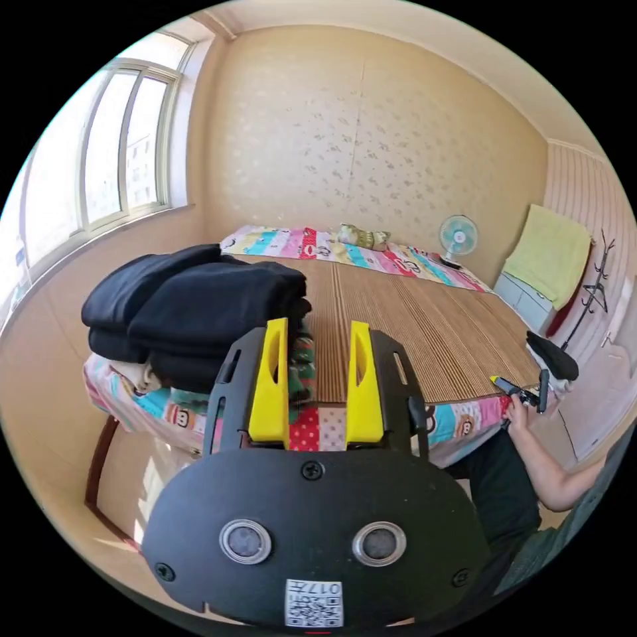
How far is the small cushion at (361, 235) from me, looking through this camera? The small cushion at (361, 235) sits about 1.64 m away.
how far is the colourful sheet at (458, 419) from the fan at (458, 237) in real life approx 1.88 m
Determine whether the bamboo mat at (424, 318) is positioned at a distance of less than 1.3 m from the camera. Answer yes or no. Yes
